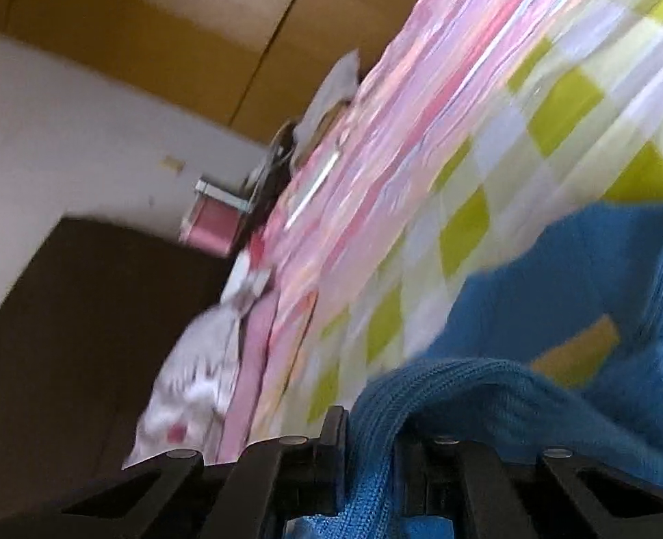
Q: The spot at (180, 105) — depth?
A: 226 cm.
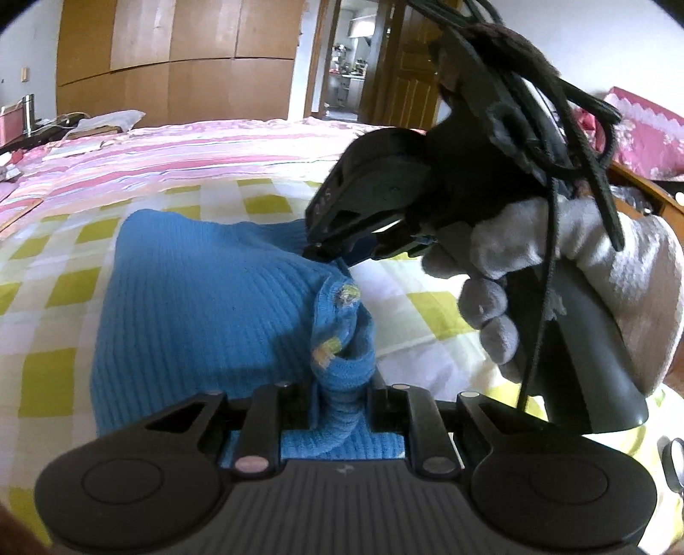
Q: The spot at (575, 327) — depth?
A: 10 cm.
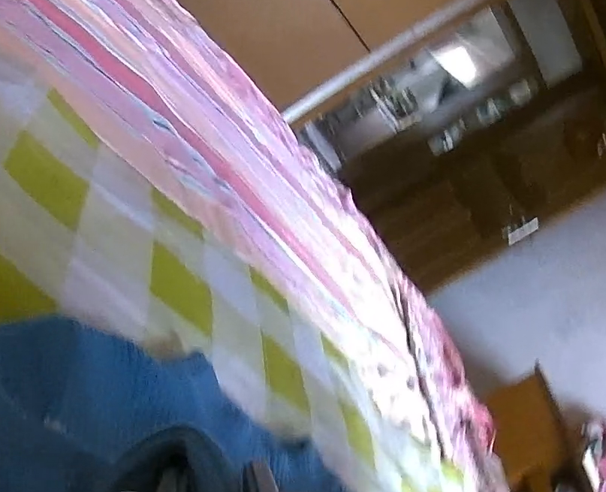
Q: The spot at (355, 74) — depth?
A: 240 cm.
